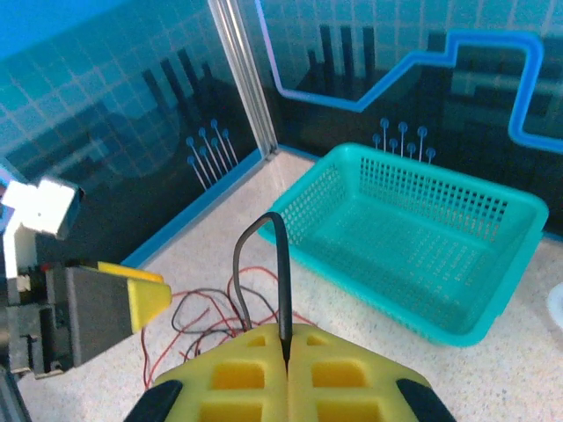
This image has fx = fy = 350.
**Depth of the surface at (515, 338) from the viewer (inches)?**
17.8 inches

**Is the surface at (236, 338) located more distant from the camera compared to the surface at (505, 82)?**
No

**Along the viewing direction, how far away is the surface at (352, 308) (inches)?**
21.1 inches

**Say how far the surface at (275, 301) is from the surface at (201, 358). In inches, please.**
20.3 inches

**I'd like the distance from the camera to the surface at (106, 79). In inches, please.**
23.3 inches

